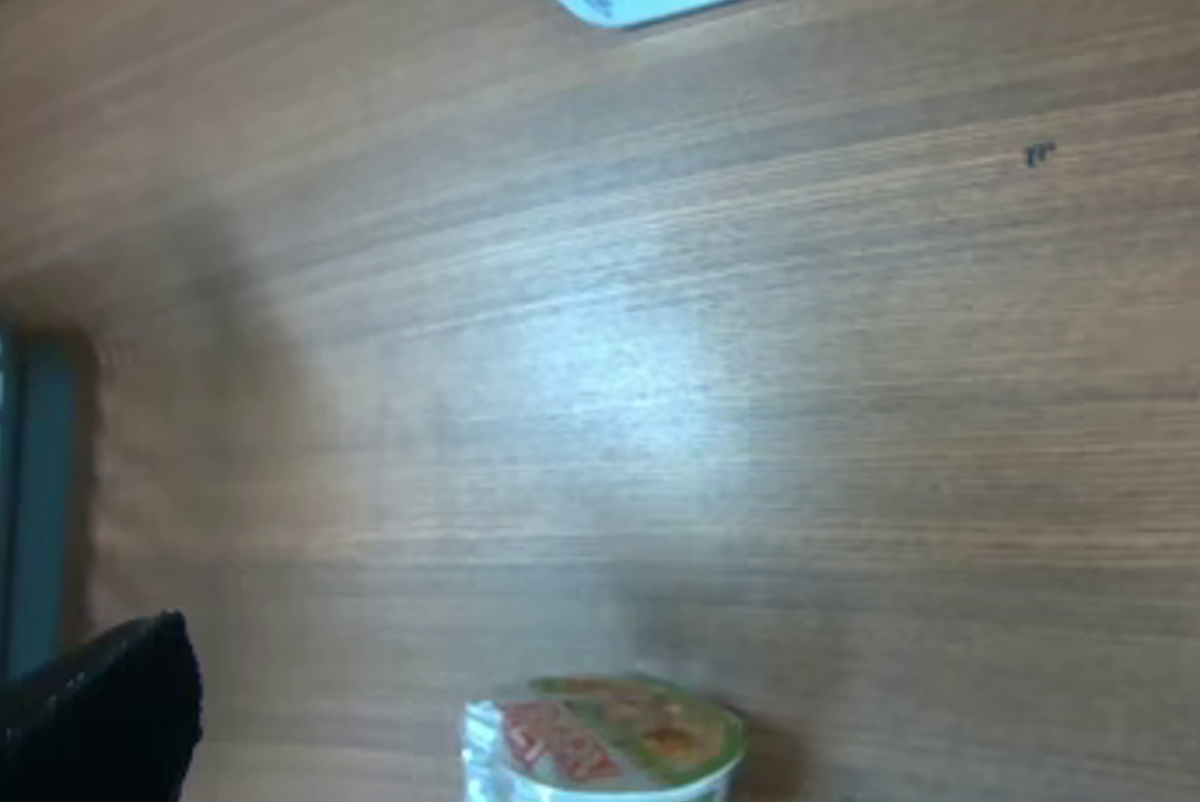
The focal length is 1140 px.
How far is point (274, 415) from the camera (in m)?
0.566
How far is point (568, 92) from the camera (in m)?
0.504
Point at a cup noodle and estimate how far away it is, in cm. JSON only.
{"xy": [596, 754], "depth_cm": 36.8}
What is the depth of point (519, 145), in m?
0.513
